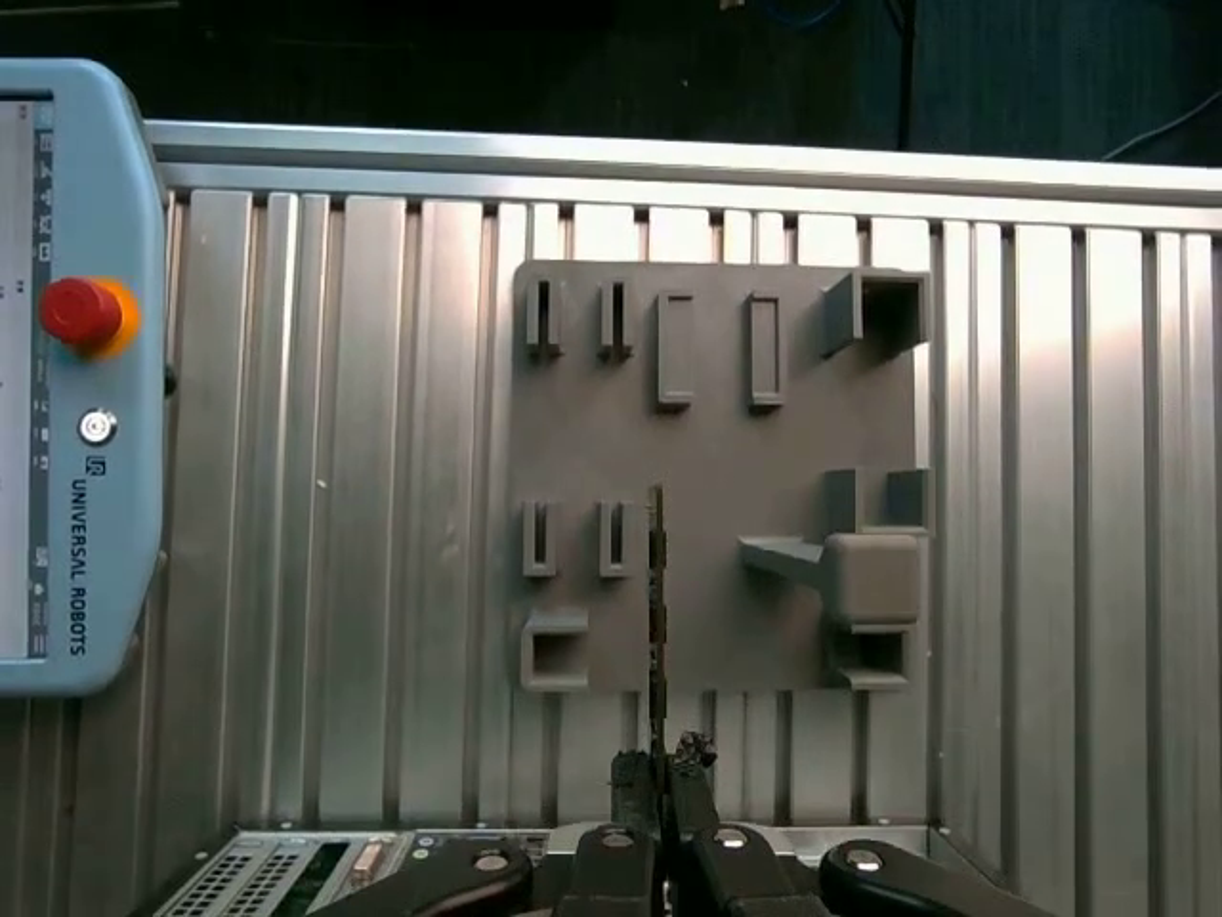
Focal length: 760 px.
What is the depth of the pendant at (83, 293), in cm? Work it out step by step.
Real span ≈ 29.0 cm
Endpoints: (83, 60), (83, 694)
Span in the image = 694 - 60 = 634 px
Depth = focal length * real span / span in the image = 760 * 29.0 / 634 = 34.8 cm
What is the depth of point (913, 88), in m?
1.23
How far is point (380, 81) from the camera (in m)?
1.17
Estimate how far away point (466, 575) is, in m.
0.38
